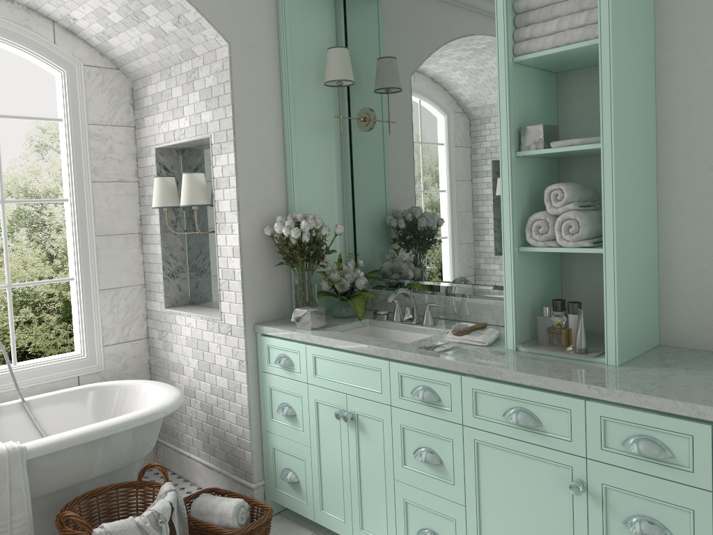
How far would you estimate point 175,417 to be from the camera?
4221mm

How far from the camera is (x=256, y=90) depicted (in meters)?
3.60

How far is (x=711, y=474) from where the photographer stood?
1917 millimetres

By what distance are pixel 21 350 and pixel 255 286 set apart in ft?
21.2

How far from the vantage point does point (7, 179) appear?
27.4ft

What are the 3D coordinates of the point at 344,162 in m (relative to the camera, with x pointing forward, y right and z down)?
(3.99, -0.08, -0.51)

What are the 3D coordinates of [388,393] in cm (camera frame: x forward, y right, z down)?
(288, 15, 71)

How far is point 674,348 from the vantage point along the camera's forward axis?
8.61 ft

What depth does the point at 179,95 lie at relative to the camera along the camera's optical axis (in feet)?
12.7

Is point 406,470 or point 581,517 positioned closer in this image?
point 581,517

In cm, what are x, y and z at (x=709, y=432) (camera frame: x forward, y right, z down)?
(191, 110, 59)

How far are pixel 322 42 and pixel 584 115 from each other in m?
1.76

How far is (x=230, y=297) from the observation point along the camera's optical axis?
3.63m

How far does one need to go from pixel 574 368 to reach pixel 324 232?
1578 millimetres

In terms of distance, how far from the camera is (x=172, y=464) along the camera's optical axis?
14.2 ft

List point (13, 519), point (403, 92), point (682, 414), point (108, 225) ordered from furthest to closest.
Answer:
point (108, 225) > point (403, 92) > point (13, 519) > point (682, 414)

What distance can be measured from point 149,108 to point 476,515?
321 cm

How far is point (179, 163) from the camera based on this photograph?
4276 mm

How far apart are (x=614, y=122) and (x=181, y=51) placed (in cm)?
256

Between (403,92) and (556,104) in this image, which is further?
(403,92)

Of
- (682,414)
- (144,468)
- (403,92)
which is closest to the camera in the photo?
(682,414)

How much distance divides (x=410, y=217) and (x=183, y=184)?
1377 mm

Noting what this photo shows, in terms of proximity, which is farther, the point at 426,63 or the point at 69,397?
the point at 69,397
